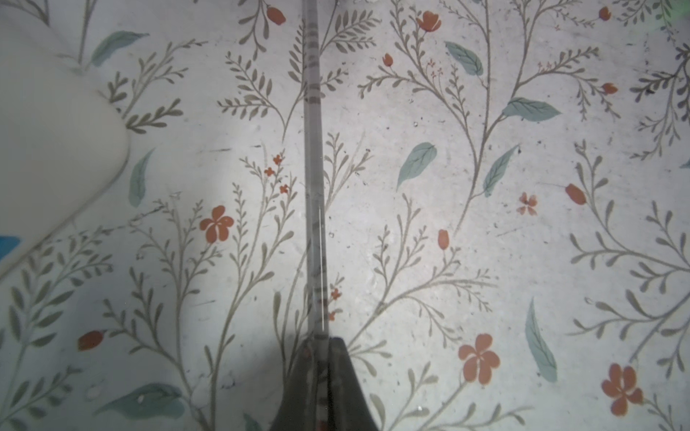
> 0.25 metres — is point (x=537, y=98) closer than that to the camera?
yes
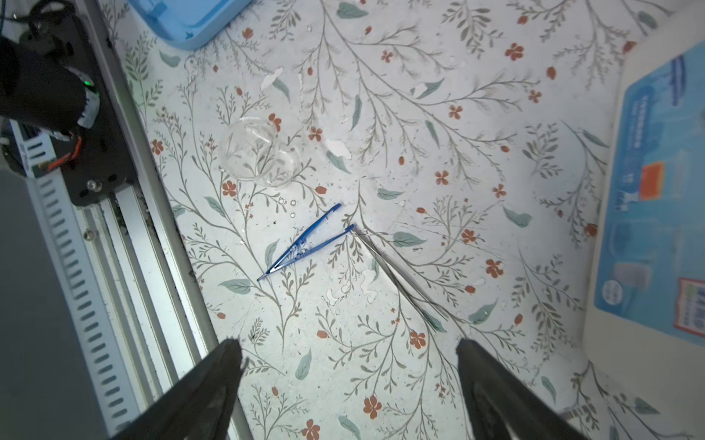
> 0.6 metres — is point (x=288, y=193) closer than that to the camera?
yes
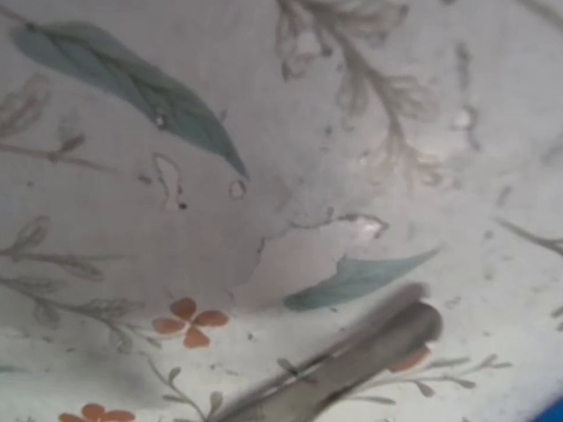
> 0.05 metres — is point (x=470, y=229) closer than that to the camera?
no
